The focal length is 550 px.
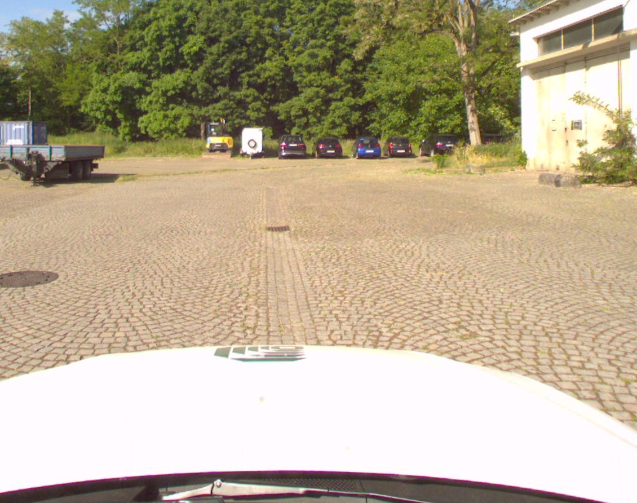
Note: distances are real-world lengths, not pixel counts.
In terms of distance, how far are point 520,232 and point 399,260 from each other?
2.68 metres

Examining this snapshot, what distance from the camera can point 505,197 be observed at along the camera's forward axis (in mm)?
13211

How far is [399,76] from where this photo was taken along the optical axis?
4285 centimetres

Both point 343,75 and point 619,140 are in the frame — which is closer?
point 619,140

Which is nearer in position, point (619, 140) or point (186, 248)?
point (186, 248)

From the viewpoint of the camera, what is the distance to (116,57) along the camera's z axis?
47151 mm

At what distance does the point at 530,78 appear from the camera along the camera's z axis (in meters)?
20.3

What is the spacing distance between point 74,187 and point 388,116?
3558 cm

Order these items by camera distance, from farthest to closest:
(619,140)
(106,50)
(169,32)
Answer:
1. (106,50)
2. (169,32)
3. (619,140)

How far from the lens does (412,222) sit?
10.2 m

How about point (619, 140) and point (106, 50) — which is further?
point (106, 50)

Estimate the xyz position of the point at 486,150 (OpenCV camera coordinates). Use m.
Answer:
(7.08, -4.36, 24.27)

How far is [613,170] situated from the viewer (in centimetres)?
1486

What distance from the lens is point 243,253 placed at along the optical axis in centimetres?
774

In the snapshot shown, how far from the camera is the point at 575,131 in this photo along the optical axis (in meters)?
18.1

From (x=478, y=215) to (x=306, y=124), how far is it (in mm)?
49721

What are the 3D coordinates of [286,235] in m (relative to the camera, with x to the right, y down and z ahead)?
(-0.60, -0.27, 9.40)

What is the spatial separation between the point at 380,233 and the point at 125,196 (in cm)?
863

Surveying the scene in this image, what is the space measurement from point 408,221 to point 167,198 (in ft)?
23.0

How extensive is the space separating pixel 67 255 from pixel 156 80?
45.9m

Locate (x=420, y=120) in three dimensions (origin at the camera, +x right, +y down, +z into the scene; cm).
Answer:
(826, -1075, 4577)

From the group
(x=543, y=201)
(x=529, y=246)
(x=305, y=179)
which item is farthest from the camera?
(x=305, y=179)

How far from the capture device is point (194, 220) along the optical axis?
10.5 m
